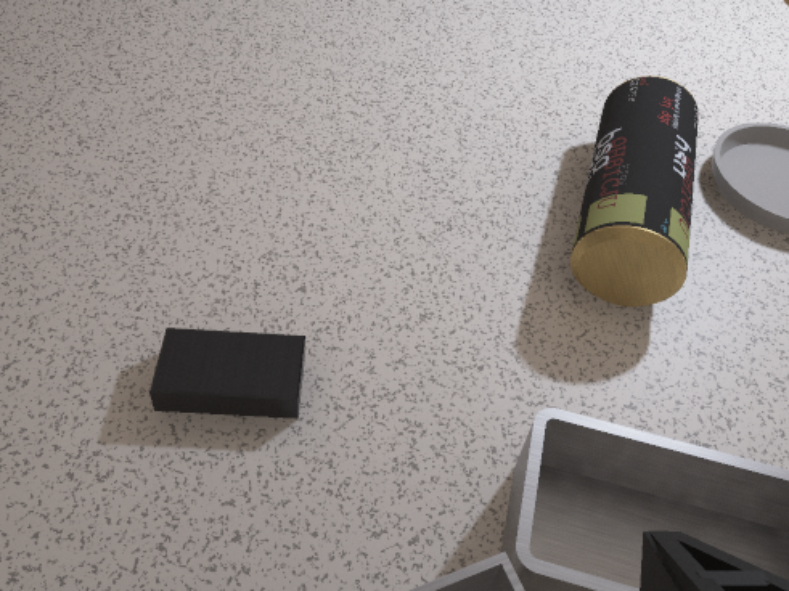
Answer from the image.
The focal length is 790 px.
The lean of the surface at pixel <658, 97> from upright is 86 degrees.
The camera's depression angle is 51 degrees.
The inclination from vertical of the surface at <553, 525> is 90 degrees.
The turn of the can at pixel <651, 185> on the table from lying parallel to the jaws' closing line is 72 degrees.
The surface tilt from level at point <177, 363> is 0 degrees.
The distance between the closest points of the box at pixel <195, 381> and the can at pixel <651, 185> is 13.3 cm.
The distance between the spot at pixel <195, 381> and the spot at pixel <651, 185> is 22.7 cm.
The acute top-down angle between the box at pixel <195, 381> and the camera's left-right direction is 1 degree.
